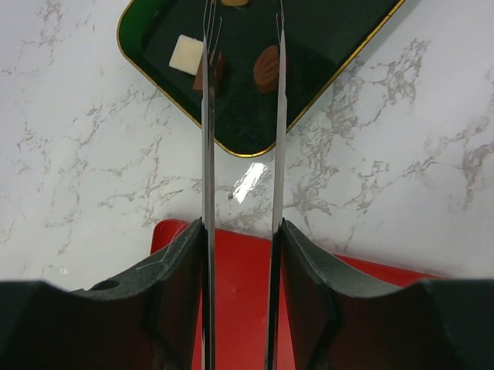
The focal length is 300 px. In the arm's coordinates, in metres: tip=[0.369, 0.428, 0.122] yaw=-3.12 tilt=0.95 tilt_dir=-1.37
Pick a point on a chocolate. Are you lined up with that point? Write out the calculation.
Chocolate: pixel (266, 68)
Spot straight below the gripper: (274, 218)
Gap right in the image ~ 0.000 m
Gap up in the image ~ 0.117 m
Image right, in the arm's axes = (cos(yaw), sin(yaw)) = (cos(-3.12), sin(-3.12)) = (-1.000, -0.022)
Image up, in the arm's axes = (-sin(yaw), cos(yaw)) = (0.022, -1.000)
Move = gap right * image right + gap up * image up = 0.000 * (-1.000, -0.022) + 0.117 * (0.022, -1.000) = (0.003, -0.117) m
New position = tip + move = (0.369, 0.428) + (0.003, -0.117) = (0.372, 0.311) m
Distance to move = sqrt(0.003**2 + (-0.117)**2) = 0.117 m
Lined up (within 0.02 m)? 0.117 >= 0.02, so no
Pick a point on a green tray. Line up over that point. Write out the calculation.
Green tray: pixel (340, 46)
Spot straight below the gripper: (274, 218)
Gap right in the image ~ 0.056 m
Gap up in the image ~ 0.135 m
Image right, in the arm's axes = (cos(yaw), sin(yaw)) = (cos(-3.12), sin(-3.12)) = (-1.000, -0.022)
Image up, in the arm's axes = (-sin(yaw), cos(yaw)) = (0.022, -1.000)
Move = gap right * image right + gap up * image up = 0.056 * (-1.000, -0.022) + 0.135 * (0.022, -1.000) = (-0.053, -0.136) m
New position = tip + move = (0.369, 0.428) + (-0.053, -0.136) = (0.316, 0.292) m
Distance to move = sqrt((-0.053)**2 + (-0.136)**2) = 0.146 m
Lined up to begin with (within 0.02 m)? 0.146 >= 0.02, so no
